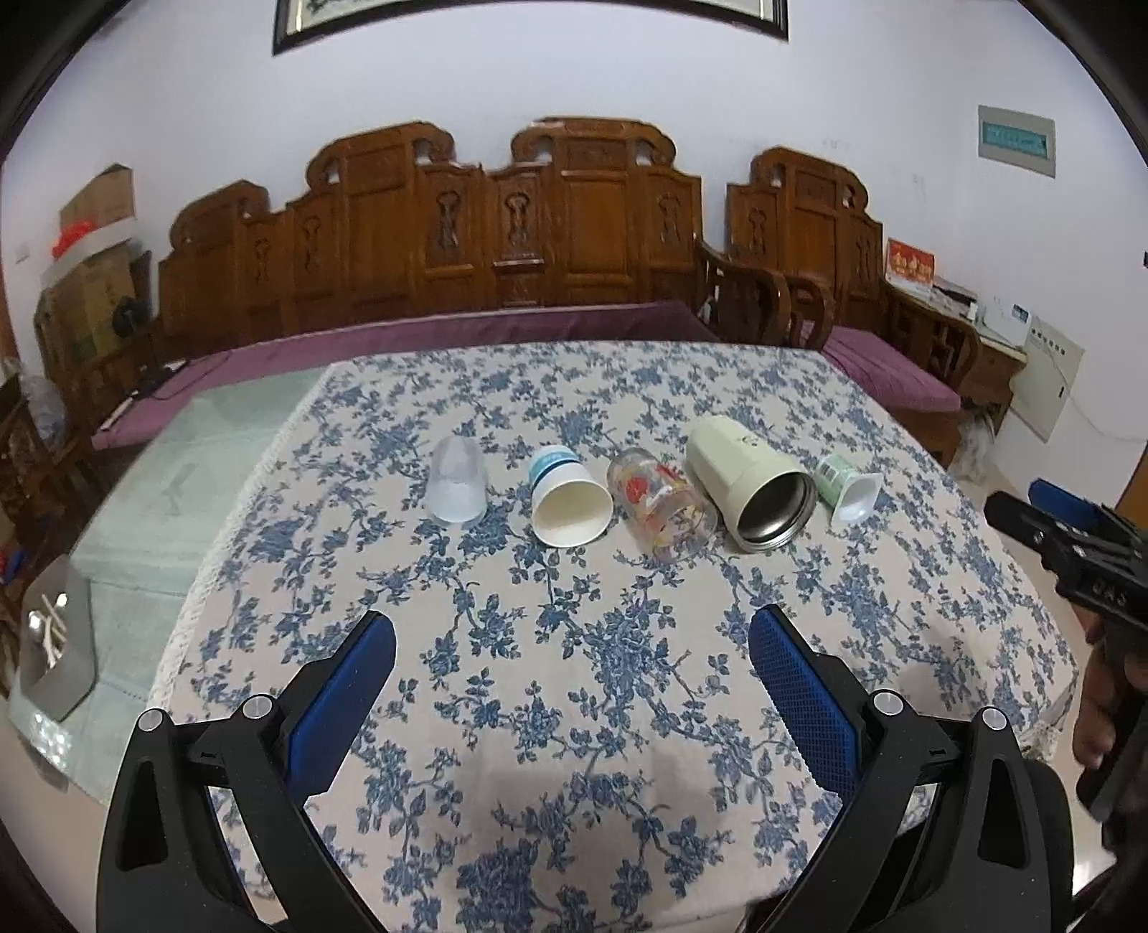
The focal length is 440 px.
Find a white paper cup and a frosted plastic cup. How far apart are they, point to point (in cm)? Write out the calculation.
White paper cup: pixel (572, 507), depth ≈ 38.0 cm
Frosted plastic cup: pixel (456, 484), depth ≈ 39.5 cm
Difference in the image plane ≈ 10.8 cm
Depth difference = 39.5 - 38.0 = 1.5 cm
Straight-line distance = sqrt(difference in the image plane^2 + depth difference^2) = sqrt(10.8^2 + 1.5^2) = 10.9 cm
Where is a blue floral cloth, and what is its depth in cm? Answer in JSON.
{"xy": [572, 749], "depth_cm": 25.3}
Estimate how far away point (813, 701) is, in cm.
7.5
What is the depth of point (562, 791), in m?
0.230
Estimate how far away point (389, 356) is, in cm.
73.3
